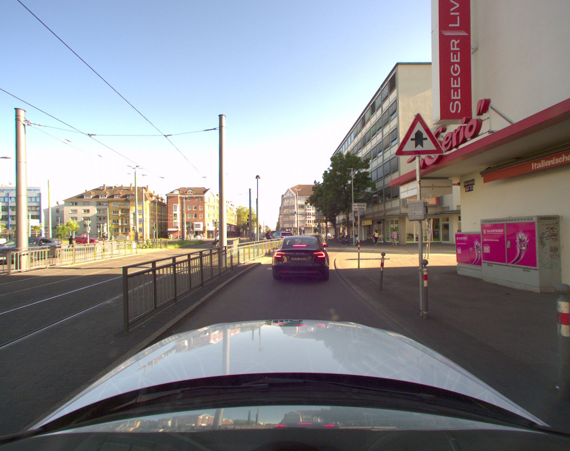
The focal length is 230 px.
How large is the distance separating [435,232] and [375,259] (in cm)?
1918

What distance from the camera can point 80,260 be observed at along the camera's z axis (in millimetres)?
12918

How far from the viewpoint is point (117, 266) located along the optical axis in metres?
10.6

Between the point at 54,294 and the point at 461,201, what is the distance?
1221cm

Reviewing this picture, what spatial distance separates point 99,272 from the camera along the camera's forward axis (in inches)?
343

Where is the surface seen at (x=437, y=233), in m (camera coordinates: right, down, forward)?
(17.09, 0.91, 26.21)

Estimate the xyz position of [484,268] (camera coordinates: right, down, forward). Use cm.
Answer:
(559, 121, 657)

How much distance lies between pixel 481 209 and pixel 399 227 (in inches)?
773

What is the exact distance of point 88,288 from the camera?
612 cm

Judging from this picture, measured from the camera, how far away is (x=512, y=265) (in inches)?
229

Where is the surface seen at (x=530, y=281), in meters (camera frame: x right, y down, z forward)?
(5.66, 1.29, 5.42)

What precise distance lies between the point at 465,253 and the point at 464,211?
145cm

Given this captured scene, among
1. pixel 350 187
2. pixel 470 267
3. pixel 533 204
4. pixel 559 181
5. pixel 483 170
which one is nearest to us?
pixel 559 181

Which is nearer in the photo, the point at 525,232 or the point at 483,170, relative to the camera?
the point at 525,232

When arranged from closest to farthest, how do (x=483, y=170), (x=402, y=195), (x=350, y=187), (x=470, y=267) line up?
1. (x=483, y=170)
2. (x=470, y=267)
3. (x=402, y=195)
4. (x=350, y=187)

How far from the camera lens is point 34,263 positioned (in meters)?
9.06

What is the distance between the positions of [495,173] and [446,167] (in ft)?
3.76

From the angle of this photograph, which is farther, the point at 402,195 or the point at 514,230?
the point at 402,195

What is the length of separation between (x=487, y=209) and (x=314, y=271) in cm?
554

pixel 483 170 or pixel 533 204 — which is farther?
pixel 483 170

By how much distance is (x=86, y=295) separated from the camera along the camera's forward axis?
17.8 ft

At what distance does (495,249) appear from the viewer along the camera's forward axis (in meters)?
6.27

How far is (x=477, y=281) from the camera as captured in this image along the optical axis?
21.7 feet
